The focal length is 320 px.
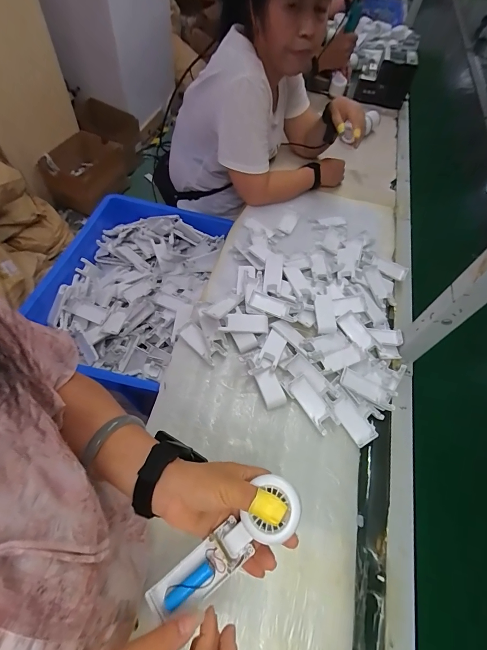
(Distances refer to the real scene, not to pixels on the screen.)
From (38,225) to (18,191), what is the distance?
0.716 ft

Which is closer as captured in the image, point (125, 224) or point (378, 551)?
point (378, 551)

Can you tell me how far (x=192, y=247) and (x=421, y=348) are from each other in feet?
2.05

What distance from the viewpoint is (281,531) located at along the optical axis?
29.0 centimetres

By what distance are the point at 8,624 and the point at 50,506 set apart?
63 millimetres

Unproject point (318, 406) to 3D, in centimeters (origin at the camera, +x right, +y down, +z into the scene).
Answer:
(13.3, 14.4, 56.7)

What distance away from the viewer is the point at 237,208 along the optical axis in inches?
38.89

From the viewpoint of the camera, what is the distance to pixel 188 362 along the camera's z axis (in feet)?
1.96

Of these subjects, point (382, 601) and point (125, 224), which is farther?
point (125, 224)

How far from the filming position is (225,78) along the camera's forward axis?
2.383ft

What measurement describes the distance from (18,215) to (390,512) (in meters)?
1.65

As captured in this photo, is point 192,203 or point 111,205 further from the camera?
point 192,203

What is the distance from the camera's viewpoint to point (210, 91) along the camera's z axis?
0.77 meters

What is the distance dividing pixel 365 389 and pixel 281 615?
35.5 centimetres

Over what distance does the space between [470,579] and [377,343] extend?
0.48 metres

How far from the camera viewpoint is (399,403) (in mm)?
584

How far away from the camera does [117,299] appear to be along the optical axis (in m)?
0.78

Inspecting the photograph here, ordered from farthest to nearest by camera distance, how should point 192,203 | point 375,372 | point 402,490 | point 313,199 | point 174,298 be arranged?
point 192,203 > point 313,199 > point 174,298 > point 375,372 > point 402,490

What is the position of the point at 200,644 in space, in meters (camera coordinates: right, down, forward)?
(-0.035, 0.264, 0.264)

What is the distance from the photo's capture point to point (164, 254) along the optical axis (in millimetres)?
854

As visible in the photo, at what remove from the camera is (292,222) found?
816mm

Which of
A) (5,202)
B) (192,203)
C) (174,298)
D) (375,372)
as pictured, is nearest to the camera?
(375,372)

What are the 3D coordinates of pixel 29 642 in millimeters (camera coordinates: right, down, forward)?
(-135, 200, 201)
